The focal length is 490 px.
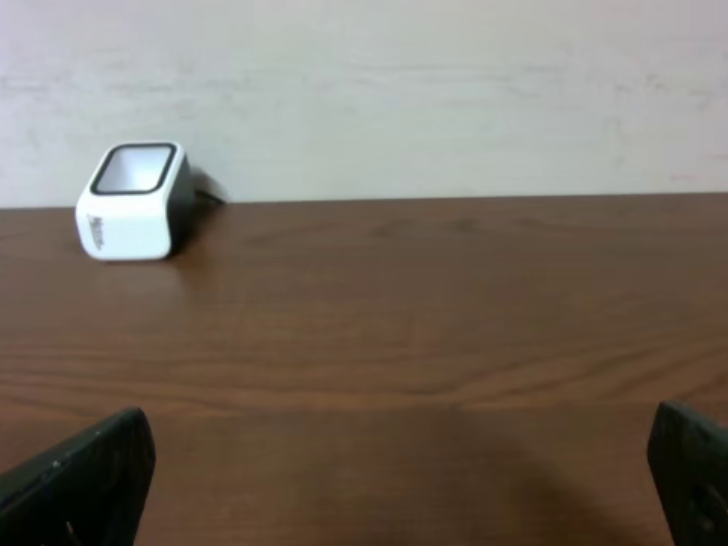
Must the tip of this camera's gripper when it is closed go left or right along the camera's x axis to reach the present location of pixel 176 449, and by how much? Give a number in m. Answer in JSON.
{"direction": "left", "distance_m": 0.119}

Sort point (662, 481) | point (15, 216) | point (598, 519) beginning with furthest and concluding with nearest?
point (15, 216)
point (598, 519)
point (662, 481)

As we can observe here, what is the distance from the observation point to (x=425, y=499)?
265 mm

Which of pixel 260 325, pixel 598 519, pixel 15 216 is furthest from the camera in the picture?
pixel 15 216

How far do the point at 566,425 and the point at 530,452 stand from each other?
0.034 m

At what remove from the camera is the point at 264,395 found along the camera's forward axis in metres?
0.341

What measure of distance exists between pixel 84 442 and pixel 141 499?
0.023 m

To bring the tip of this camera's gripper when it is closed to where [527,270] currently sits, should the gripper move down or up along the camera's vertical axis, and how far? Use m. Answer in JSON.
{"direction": "up", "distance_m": 0.037}

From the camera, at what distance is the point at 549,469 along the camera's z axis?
0.274m

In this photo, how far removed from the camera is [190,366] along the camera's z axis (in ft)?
1.215

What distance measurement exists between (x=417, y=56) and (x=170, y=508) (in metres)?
0.473

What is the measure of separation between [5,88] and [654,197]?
76.4cm

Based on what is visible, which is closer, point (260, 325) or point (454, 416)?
point (454, 416)

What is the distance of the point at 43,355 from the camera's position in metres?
0.392

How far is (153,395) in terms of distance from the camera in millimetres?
348

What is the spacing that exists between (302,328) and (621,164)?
0.438m

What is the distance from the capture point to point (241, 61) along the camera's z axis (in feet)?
1.780

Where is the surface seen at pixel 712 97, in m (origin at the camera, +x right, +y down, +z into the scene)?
(0.396, -0.199, 0.529)

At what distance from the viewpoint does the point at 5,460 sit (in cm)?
30.8

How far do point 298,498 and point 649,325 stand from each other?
0.295 metres

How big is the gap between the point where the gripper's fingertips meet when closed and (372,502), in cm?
19.3

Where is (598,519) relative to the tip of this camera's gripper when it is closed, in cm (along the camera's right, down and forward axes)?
(11.6, 9.4, 15.2)

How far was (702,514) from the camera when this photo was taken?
0.259 ft

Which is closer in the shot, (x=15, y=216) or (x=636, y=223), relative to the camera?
(x=636, y=223)

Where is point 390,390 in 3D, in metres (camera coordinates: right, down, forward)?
(0.019, 0.080, 0.337)

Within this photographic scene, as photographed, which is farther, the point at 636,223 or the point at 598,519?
the point at 636,223

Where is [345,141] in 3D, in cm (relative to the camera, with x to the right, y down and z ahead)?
(-2.1, -15.5, 58.2)
